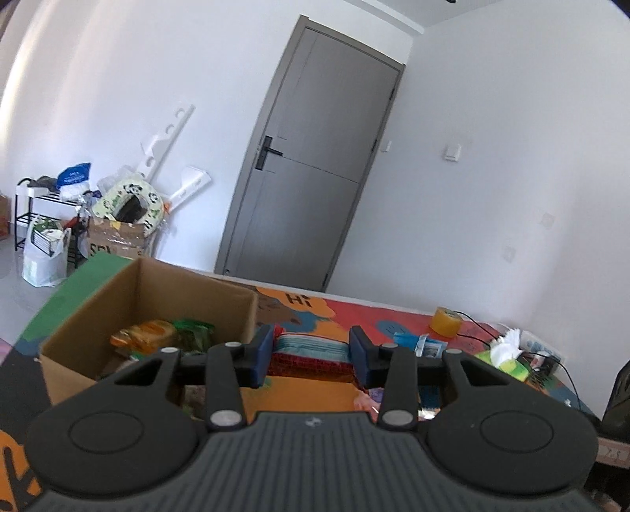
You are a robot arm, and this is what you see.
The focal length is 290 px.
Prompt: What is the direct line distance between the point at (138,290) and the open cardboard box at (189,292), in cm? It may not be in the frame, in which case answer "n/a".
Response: A straight line from the point at (138,290) to the open cardboard box at (189,292) would be 6.8cm long.

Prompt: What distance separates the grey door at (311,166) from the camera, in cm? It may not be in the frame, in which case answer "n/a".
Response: The z-distance from the camera to the grey door at (311,166) is 192.3cm.

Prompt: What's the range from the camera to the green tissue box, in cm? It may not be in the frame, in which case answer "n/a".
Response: The distance between the camera and the green tissue box comes out to 44.0cm.

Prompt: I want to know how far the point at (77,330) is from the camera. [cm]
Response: The camera sees the point at (77,330) at a depth of 17.7cm.

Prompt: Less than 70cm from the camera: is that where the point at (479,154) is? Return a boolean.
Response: false

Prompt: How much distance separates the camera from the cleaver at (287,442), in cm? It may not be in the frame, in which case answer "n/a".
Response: n/a

